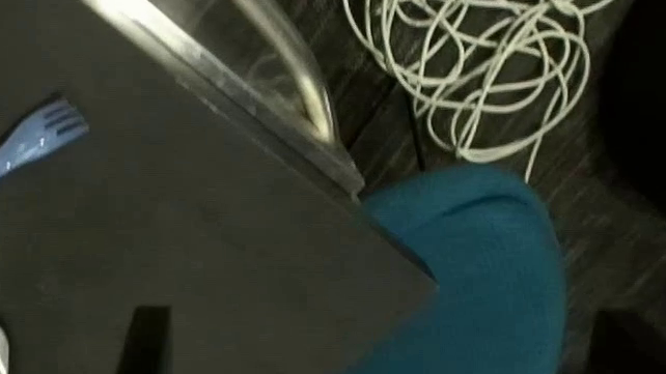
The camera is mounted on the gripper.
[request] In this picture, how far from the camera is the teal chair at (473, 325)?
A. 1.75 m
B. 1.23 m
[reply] B. 1.23 m
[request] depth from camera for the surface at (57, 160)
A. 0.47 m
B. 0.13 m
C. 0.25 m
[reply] A. 0.47 m
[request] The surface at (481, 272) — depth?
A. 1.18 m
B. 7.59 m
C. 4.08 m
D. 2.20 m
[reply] A. 1.18 m
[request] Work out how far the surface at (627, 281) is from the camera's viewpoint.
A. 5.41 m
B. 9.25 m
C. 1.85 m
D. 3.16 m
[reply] C. 1.85 m
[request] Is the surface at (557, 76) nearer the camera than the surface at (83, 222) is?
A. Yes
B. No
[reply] B. No
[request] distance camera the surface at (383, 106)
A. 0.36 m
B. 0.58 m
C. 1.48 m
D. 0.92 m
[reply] C. 1.48 m
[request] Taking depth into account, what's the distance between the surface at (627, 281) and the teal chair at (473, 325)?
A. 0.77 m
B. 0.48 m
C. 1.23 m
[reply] A. 0.77 m
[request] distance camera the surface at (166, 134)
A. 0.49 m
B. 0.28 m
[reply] A. 0.49 m
